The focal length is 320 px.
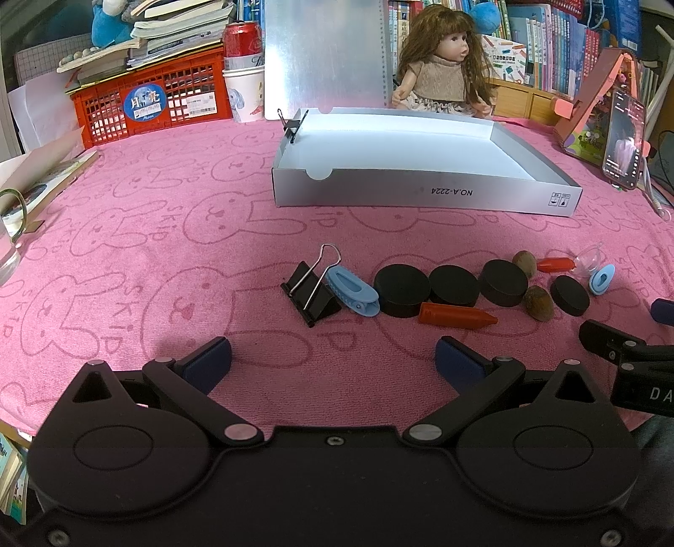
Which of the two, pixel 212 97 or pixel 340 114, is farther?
pixel 212 97

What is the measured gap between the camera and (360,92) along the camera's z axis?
0.48 metres

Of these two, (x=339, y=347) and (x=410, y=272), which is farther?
(x=410, y=272)

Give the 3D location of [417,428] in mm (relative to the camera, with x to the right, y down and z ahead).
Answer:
(18, 36, 61)

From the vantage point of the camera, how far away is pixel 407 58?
1.505 ft

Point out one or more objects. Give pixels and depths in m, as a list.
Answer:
- blue hair clip (354,293): 0.168 m
- orange crayon (457,315): 0.160 m
- small binder clip (291,125): 0.332 m
- black binder clip (311,295): 0.171 m
- grey cardboard tray (422,194): 0.247 m

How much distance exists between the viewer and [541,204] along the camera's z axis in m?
0.25

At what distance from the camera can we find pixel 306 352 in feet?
0.51

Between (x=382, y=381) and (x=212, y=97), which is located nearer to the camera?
(x=382, y=381)

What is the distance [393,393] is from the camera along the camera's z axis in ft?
0.45

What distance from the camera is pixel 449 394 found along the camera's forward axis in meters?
0.14

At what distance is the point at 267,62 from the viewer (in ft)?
1.44

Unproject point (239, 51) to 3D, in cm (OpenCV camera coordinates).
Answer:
(-15.1, -33.8, 39.8)

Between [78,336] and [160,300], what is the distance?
2.65 inches

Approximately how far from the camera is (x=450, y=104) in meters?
0.49

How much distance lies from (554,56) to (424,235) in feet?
2.28

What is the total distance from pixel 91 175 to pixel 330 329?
0.45 m

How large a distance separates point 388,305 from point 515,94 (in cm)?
63.7
